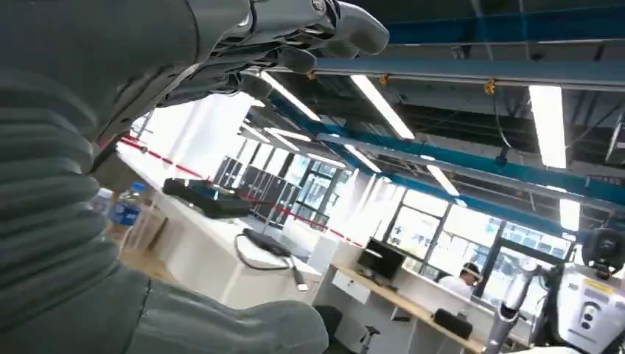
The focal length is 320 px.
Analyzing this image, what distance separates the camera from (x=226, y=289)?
0.503m

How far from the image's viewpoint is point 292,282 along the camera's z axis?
576 mm

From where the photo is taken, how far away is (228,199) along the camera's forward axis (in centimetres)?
75.5

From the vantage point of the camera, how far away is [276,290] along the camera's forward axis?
1.820 feet

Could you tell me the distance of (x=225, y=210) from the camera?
0.733m
